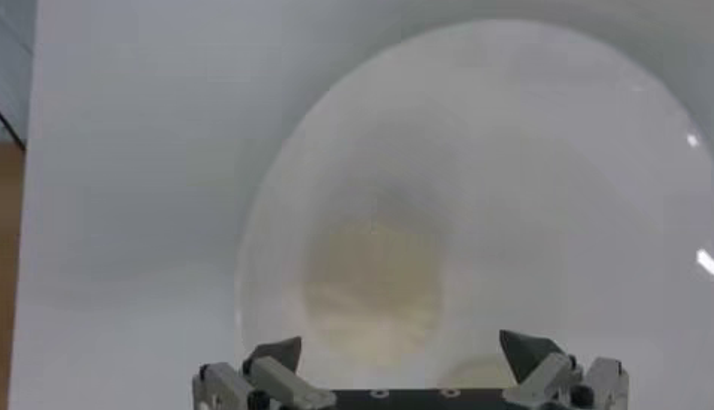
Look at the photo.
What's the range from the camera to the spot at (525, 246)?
30.3 cm
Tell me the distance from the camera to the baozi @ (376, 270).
29.0 cm
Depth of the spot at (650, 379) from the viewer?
31.5 cm
